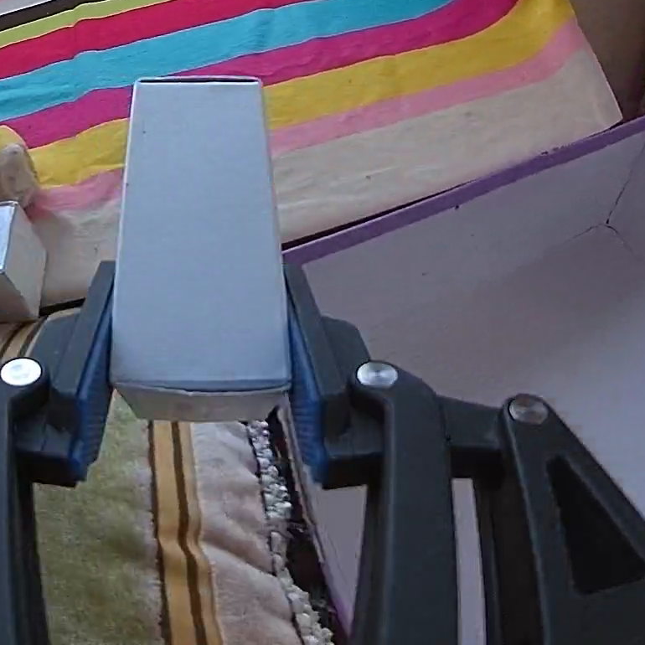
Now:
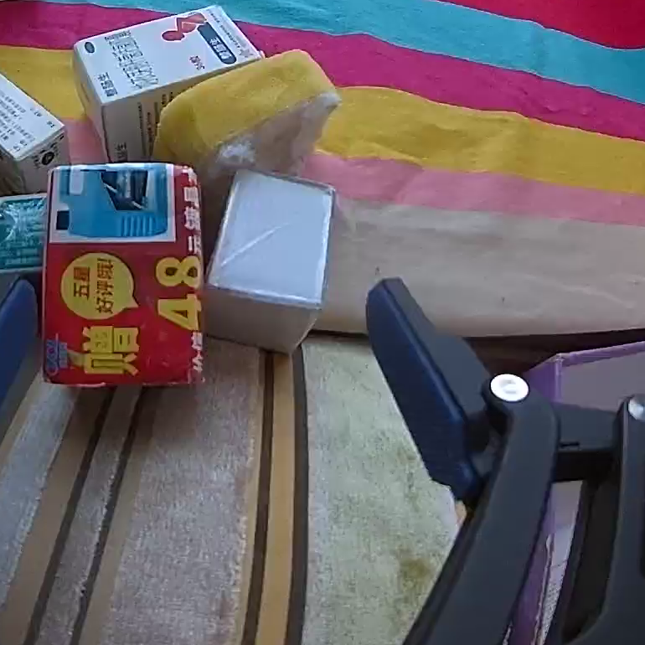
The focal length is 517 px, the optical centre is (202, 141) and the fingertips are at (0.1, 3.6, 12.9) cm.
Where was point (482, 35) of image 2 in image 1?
[205, 44]
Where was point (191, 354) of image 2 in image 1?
out of view
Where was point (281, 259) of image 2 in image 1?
out of view
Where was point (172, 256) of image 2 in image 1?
out of view
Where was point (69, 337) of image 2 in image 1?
out of view
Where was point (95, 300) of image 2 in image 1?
out of view
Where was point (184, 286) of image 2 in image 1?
out of view
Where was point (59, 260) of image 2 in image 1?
out of view
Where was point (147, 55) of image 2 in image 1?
out of view
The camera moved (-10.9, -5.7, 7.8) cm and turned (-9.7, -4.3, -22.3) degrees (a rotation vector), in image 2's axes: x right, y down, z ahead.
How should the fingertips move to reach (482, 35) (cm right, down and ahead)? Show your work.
Same point in image 1: (205, 44)
Lens distortion: too large to triangulate
Estimated depth ≈ 29.3 cm
Right of the camera ≈ 18.0 cm
Down from the camera ≈ -6.8 cm
From the fingertips = (right, down, depth) − fingertips = (18.0, -6.8, 29.3) − (0.1, 3.6, 12.9) = (17.9, -10.4, 16.4) cm
Between the fingers? no
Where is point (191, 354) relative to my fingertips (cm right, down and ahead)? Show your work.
Same point in image 1: out of view, so can't triangulate
Estimated depth ≈ 11.4 cm
Right of the camera ≈ -0.3 cm
Down from the camera ≈ 5.0 cm
From the fingertips = (right, down, depth) − fingertips = (-0.3, 5.0, 11.4) − (0.1, 3.6, 12.9) = (-0.4, 1.4, -1.5) cm
Between the fingers? yes
